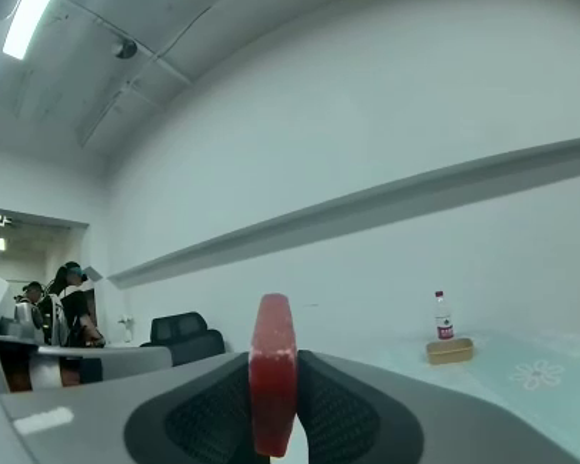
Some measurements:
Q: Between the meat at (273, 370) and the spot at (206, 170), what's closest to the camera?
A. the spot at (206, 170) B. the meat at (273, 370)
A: B.
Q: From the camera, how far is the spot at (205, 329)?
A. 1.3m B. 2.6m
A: A.
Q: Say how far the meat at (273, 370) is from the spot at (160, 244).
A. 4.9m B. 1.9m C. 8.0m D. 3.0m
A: B.
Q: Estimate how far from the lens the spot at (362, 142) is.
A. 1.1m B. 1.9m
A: A.
